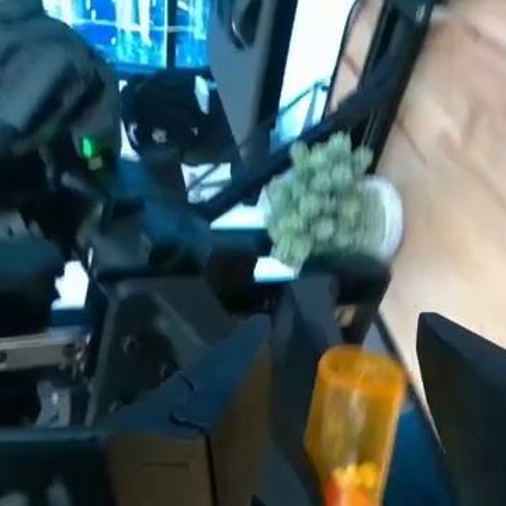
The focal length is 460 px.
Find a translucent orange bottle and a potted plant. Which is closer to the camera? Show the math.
Translucent orange bottle: at (360, 381), depth ~ 9.2 cm
Potted plant: at (335, 205), depth ~ 43.5 cm
Comparison: 9.2 < 43.5
Answer: translucent orange bottle
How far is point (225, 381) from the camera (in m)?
0.07
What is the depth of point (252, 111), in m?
0.85
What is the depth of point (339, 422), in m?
0.10
